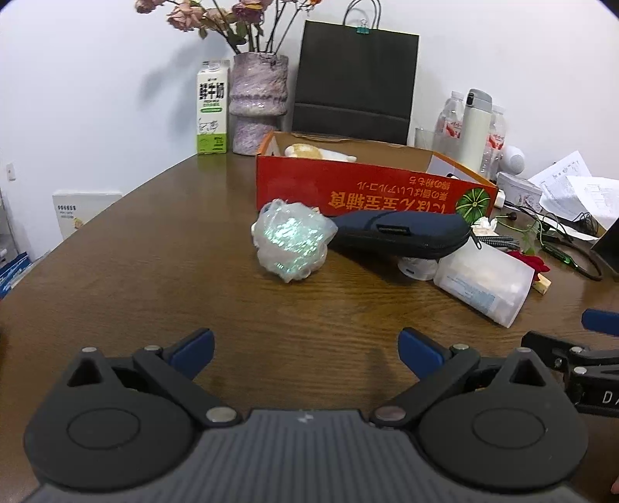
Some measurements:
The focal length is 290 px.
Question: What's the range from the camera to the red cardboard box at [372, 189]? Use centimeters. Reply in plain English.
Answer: In this image, the depth of the red cardboard box at [372, 189] is roughly 32.7 cm.

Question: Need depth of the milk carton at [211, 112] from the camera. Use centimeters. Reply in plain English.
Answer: The z-distance from the camera to the milk carton at [211, 112] is 56.9 cm.

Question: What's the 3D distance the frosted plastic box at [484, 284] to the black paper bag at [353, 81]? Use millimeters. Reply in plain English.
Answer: The distance separating the frosted plastic box at [484, 284] and the black paper bag at [353, 81] is roughly 502 mm.

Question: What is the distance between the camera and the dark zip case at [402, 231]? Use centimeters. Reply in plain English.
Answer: The dark zip case at [402, 231] is at a depth of 21.0 cm.

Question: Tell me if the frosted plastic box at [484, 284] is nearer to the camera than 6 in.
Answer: No

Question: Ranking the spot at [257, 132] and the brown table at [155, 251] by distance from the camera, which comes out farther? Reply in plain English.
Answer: Of the spot at [257, 132] and the brown table at [155, 251], the more distant from the viewpoint is the spot at [257, 132].

